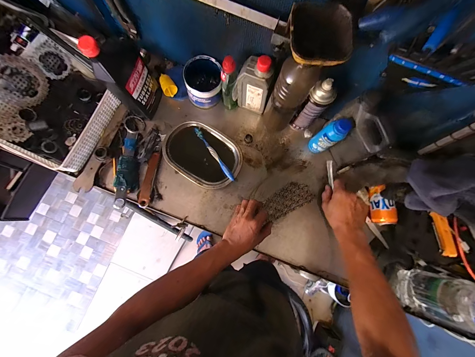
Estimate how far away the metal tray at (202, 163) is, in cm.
58.3
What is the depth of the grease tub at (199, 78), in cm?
59.1
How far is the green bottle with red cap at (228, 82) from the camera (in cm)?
55.2
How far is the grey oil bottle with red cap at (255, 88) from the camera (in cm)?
54.0
